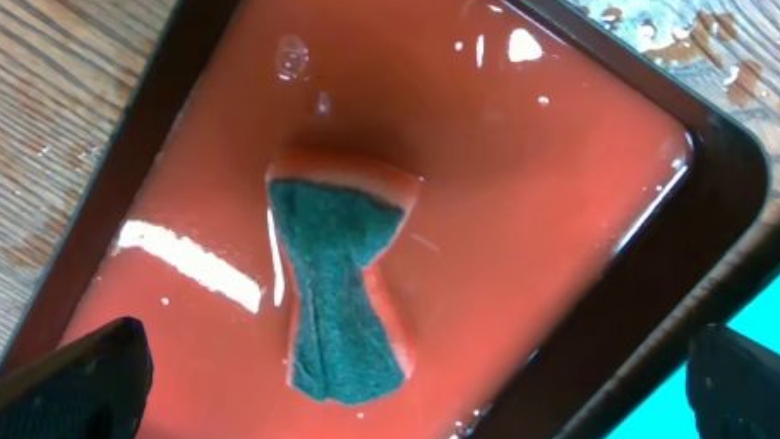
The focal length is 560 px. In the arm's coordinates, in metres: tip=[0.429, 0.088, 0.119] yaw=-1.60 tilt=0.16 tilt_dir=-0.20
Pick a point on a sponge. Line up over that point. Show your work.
Sponge: pixel (340, 194)
Where the gripper would land: (409, 150)
Error right in the image: about -0.023 m
Error up in the image: about -0.009 m
Image right, in the arm's axes = (cos(yaw), sin(yaw)) = (cos(-1.60), sin(-1.60)) = (-0.029, -1.000)
Image up, in the arm's axes = (-sin(yaw), cos(yaw)) = (1.000, -0.029)
Move = error right * image right + error up * image up = -0.023 * (-0.029, -1.000) + (-0.009) * (1.000, -0.029) = (-0.008, 0.023) m
Goal = tip + move = (0.429, 0.088) + (-0.008, 0.023) = (0.421, 0.111) m
Length of the move = sqrt((-0.008)^2 + 0.023^2) = 0.024 m
Lined up to begin with (within 0.02 m)? 0.024 >= 0.02, so no
